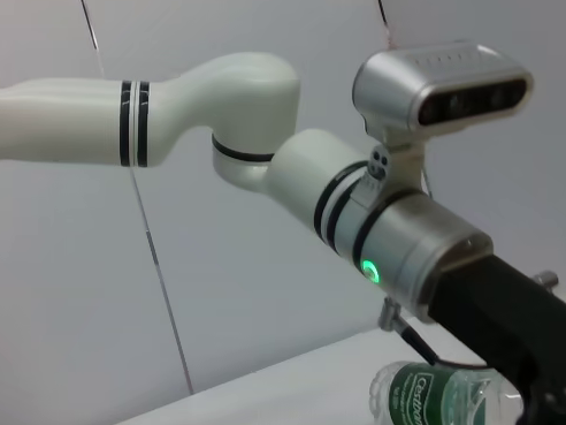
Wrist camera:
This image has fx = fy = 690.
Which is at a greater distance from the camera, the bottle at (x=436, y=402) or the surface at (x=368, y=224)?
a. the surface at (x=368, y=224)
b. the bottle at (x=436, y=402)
b
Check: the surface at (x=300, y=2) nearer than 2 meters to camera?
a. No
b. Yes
b
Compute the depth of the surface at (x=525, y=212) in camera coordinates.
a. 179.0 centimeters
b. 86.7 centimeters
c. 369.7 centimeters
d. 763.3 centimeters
b
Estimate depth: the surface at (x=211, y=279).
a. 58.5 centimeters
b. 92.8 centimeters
b
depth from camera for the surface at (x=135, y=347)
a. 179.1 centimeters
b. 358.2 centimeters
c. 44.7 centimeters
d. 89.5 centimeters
d
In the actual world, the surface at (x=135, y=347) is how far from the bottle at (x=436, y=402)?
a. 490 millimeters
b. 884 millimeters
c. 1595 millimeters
a
